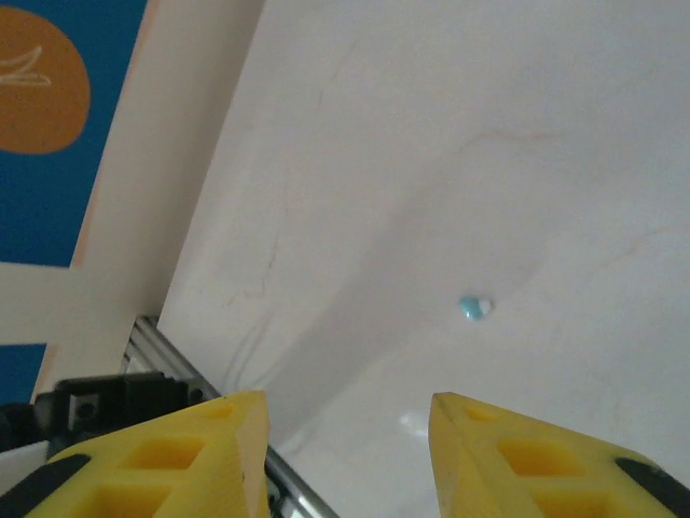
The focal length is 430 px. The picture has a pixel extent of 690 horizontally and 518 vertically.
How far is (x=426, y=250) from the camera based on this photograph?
0.413 m

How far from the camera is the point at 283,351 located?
51.1 centimetres

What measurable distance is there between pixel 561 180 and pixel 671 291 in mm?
114

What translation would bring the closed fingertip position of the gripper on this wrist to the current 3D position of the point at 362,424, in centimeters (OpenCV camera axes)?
(1.9, 13.6, 33.9)

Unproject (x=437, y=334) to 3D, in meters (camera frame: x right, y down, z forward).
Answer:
(0.088, 0.070, 0.396)

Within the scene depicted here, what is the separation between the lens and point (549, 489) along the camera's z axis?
2.28 inches

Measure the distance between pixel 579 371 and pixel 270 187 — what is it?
0.409 m

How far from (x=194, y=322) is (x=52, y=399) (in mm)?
479

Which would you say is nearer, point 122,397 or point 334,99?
point 122,397

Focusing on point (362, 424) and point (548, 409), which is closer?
point (548, 409)

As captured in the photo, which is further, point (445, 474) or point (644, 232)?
point (644, 232)

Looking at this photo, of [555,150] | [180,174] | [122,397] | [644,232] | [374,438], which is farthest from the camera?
[180,174]

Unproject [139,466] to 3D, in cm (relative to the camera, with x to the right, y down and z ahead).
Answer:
(-3.2, 3.3, 6.7)

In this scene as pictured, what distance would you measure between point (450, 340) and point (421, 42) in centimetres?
30.8

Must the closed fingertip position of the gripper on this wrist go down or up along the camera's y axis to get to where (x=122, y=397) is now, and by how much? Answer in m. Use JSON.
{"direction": "down", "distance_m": 0.023}

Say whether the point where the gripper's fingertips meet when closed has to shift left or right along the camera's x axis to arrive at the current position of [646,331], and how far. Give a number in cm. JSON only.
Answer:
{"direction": "right", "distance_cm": 21.6}

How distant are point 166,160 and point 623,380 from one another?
64.2cm

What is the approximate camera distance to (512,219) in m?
0.366

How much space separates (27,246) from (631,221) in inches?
27.07

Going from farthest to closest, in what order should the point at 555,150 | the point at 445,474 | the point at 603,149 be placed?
the point at 555,150 → the point at 603,149 → the point at 445,474

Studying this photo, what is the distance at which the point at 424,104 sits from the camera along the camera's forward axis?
1.421ft

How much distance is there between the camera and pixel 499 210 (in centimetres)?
37.4

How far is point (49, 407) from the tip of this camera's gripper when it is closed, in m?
0.134

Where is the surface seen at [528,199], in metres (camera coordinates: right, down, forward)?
(0.159, -0.051, 0.360)

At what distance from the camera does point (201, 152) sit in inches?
27.34

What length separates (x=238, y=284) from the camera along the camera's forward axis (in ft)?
1.889

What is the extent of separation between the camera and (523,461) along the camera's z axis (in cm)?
7.1
